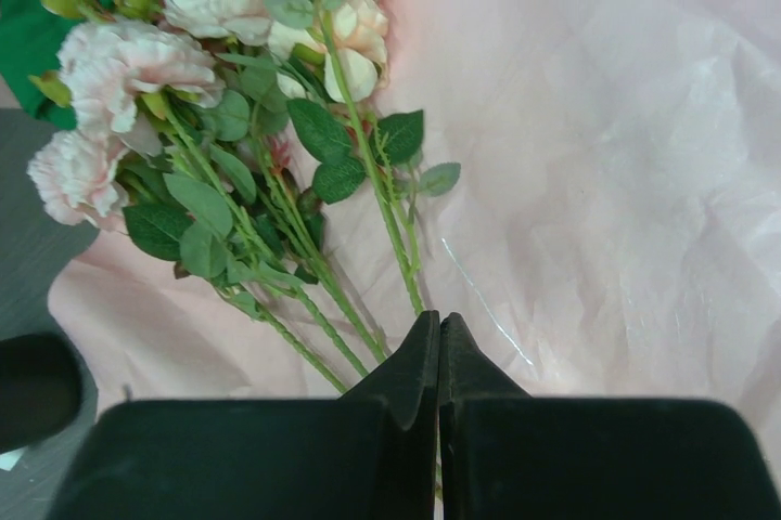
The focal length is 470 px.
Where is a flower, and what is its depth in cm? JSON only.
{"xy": [75, 165], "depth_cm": 29.4}
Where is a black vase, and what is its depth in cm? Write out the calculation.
Pixel: (36, 373)
Edge pixels: (37, 335), (37, 441)
Span in pixels = 441 - 335 = 106 px
Actual span: about 9.2 cm
Depth = focal length * actual span / span in pixels = 470 * 9.2 / 106 = 40.8 cm
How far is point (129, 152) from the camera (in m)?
0.312
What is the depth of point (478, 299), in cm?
28.7
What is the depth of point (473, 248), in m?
0.285
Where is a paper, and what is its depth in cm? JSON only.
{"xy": [668, 257], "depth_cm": 24.9}
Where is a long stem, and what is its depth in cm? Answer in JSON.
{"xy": [417, 298], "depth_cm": 29.1}
